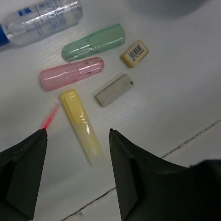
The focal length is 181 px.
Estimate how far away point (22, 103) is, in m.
0.234
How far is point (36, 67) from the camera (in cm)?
23.0
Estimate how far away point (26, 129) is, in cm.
24.1
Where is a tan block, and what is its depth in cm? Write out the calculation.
Location: (135, 53)
Opposite edges: (125, 63), (144, 44)
Size in the image = √((144 − 125)² + (63 − 44)²) = 27 px
True size ≈ 3.5 cm
Distance = focal length × true size / size in the image = 181 × 3.5 / 27 = 23.5 cm
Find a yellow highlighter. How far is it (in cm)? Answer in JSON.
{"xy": [80, 124], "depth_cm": 24.6}
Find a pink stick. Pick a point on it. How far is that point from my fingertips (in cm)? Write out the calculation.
Where the fingertips would meet: pixel (77, 133), depth ≈ 14.9 cm
Pink stick: pixel (71, 72), depth ≈ 22.9 cm
Ahead = object depth − fingertip depth = 22.9 − 14.9 = 8.0 cm
Right of the fingertips ≈ -1.1 cm
Down from the fingertips ≈ -6.6 cm
Total distance = √(ahead² + right² + down²) = √(8.0² + (-1.1)² + (-6.6)²) = 10.4 cm
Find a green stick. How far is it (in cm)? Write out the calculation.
Location: (93, 42)
Opposite edges: (62, 56), (124, 32)
Size in the image = √((124 − 62)² + (56 − 32)²) = 66 px
True size ≈ 8.6 cm
Distance = focal length × true size / size in the image = 181 × 8.6 / 66 = 23.6 cm
